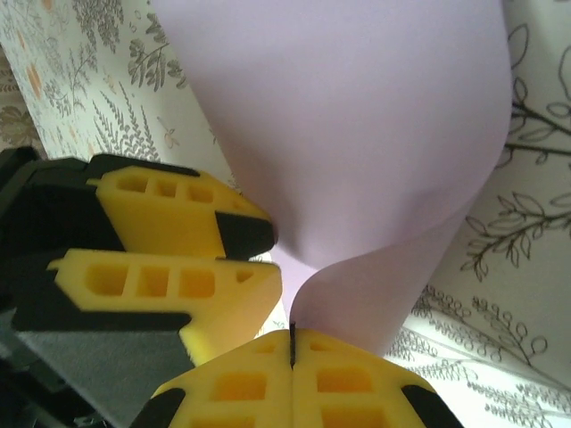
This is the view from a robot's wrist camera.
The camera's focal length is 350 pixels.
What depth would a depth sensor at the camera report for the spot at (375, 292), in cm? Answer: 9.8 cm.
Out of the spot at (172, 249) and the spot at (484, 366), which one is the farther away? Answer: The spot at (172, 249).
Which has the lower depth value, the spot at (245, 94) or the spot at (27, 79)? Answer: The spot at (245, 94).
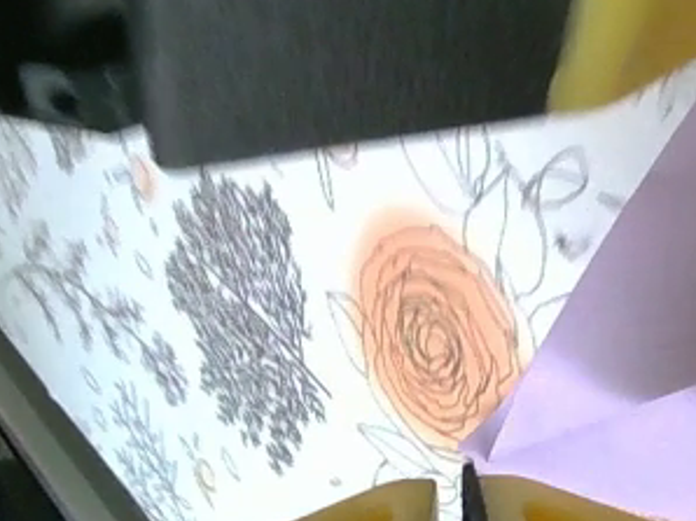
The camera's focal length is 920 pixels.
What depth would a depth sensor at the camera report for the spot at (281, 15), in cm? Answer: 6.3 cm.
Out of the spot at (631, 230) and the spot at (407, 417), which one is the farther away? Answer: The spot at (407, 417).
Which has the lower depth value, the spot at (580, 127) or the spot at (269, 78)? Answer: The spot at (269, 78).
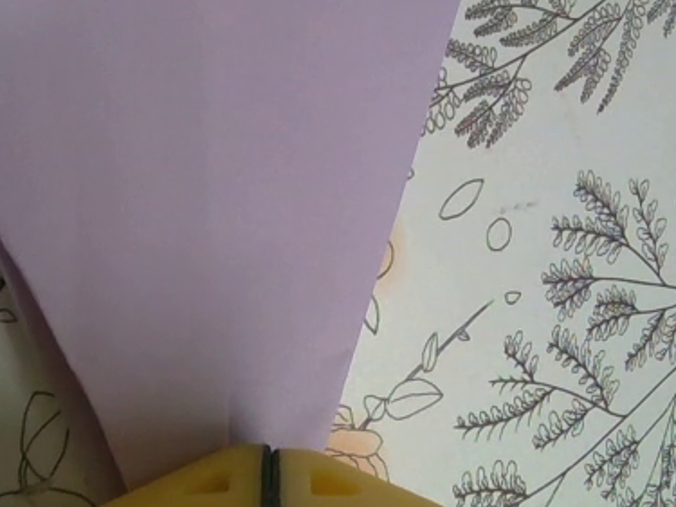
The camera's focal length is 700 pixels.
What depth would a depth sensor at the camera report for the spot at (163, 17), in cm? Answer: 7.9 cm.
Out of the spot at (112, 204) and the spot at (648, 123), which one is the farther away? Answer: The spot at (648, 123).
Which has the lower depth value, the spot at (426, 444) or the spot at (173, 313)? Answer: The spot at (173, 313).
